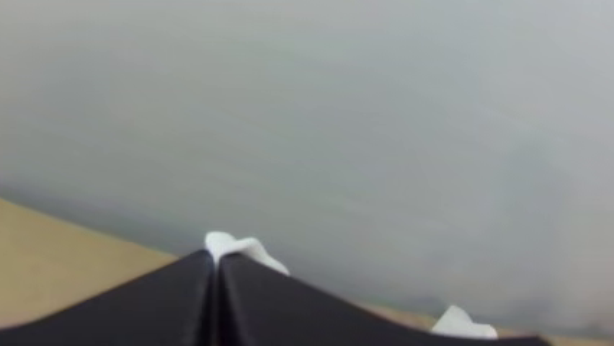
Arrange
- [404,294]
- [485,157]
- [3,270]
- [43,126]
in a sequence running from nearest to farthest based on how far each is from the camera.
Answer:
[3,270] → [43,126] → [485,157] → [404,294]

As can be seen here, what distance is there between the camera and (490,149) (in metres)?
0.549

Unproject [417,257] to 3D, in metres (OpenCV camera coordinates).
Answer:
(0.141, 0.107, 0.615)

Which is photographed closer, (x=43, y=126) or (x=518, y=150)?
(x=43, y=126)

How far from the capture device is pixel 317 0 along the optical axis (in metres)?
0.435

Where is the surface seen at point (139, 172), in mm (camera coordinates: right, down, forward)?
(-176, 0, 503)

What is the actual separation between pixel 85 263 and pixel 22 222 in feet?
0.283

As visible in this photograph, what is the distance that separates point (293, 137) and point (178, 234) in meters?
0.173

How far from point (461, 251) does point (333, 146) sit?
243 millimetres

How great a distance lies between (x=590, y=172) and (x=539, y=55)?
206 mm

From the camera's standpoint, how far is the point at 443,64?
484 mm

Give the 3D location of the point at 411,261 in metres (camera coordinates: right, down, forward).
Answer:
(0.135, 0.112, 0.617)

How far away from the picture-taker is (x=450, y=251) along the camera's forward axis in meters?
0.621

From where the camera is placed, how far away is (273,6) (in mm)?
433

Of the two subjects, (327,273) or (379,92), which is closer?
(379,92)

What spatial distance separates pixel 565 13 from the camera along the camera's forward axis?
0.468 metres

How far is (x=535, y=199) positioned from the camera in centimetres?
60.1

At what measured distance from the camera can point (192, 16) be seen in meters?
0.428

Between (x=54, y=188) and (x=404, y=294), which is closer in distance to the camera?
(x=54, y=188)

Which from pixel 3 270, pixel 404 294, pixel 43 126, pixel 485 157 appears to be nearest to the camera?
pixel 3 270

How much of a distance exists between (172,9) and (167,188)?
19.3 cm

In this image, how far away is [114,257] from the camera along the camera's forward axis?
0.490 m

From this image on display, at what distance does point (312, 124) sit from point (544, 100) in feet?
0.896
